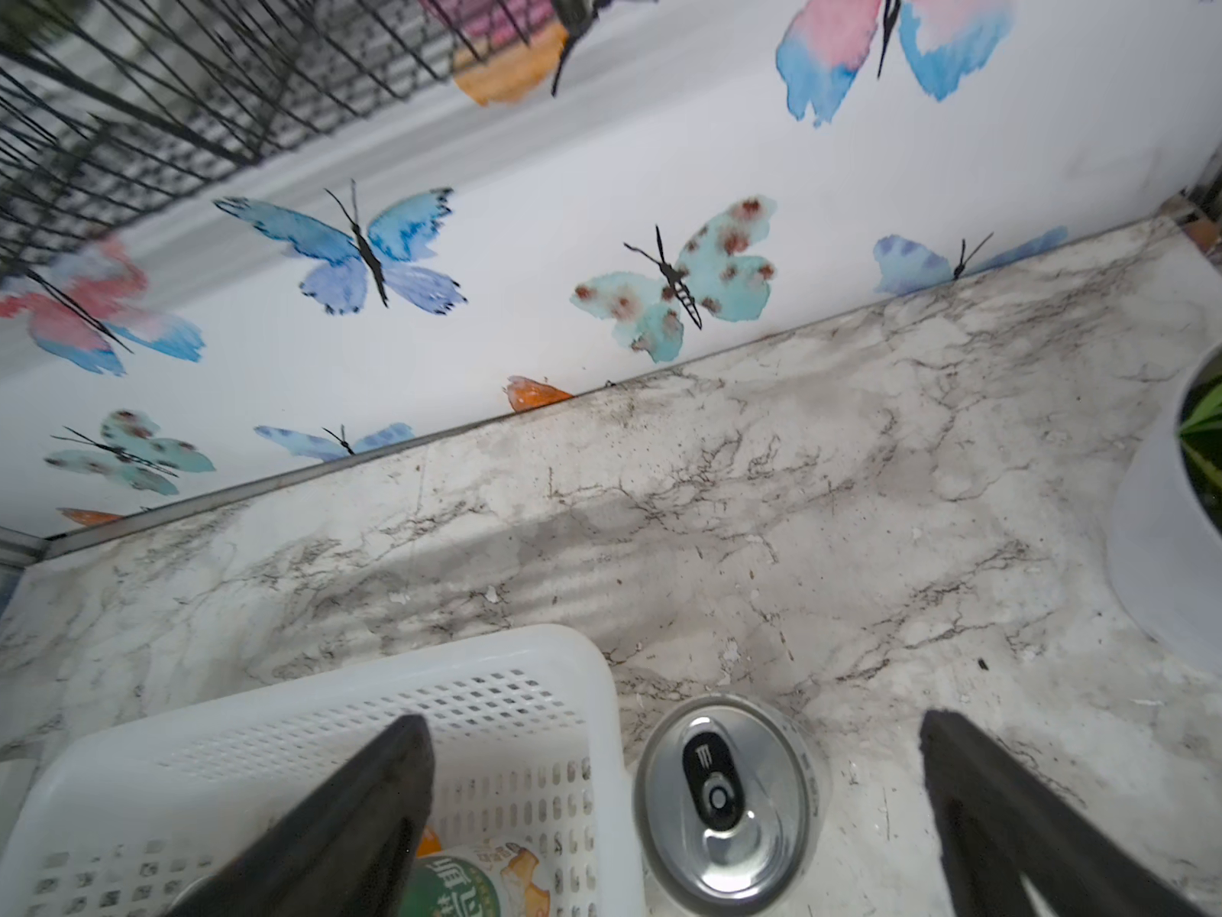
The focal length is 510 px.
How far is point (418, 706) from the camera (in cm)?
26.8
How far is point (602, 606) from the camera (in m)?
0.34
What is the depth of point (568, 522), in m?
0.38
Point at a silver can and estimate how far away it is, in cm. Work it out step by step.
Location: (729, 791)
Opposite edges: (634, 787), (818, 826)
Apparent size = sqrt((818 - 634)^2 + (826 - 787)^2) = 188 px
Real size: about 5.5 cm
Distance = focal length * real size / apparent size = 510 * 5.5 / 188 = 14.9 cm
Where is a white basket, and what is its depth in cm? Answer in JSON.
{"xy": [164, 791], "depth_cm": 30.0}
